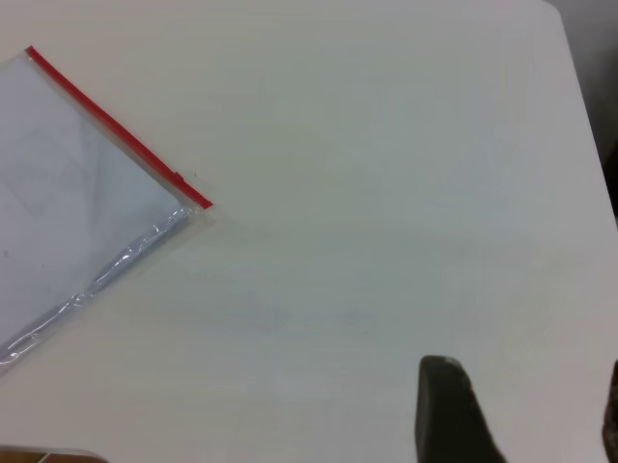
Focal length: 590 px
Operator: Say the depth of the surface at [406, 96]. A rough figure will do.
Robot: 0.63 m
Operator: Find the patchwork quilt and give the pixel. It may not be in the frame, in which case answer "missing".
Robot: missing
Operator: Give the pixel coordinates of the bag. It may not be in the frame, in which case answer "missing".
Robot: [69, 223]
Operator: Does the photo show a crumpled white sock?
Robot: no
